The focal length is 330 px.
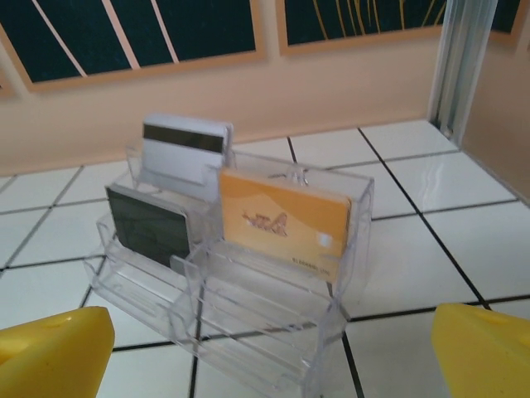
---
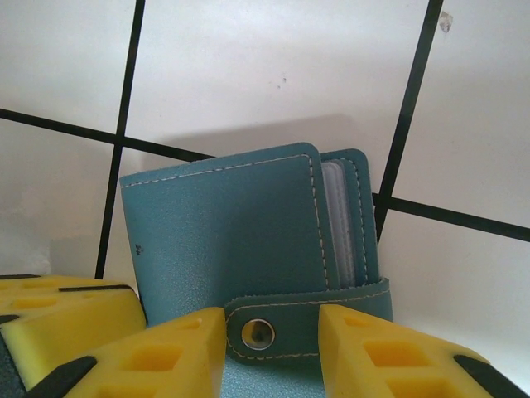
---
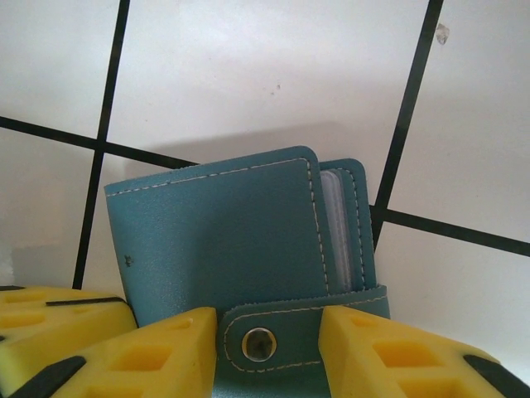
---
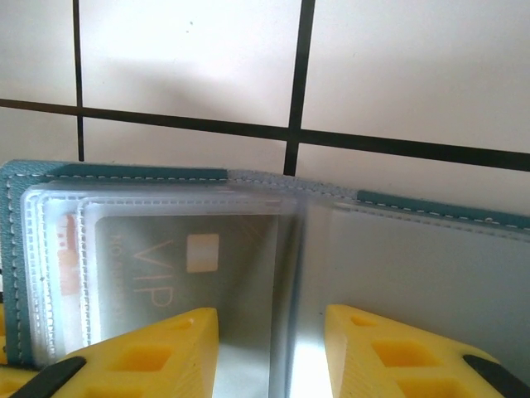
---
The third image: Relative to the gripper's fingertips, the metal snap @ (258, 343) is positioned 0.4 centimetres left, 0.4 centimetres down and 0.4 centimetres back.
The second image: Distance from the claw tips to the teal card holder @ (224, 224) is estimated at 3.2 centimetres.
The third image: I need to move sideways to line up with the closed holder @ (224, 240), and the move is 1.3 centimetres left.
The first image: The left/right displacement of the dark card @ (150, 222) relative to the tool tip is 8.7 centimetres left.
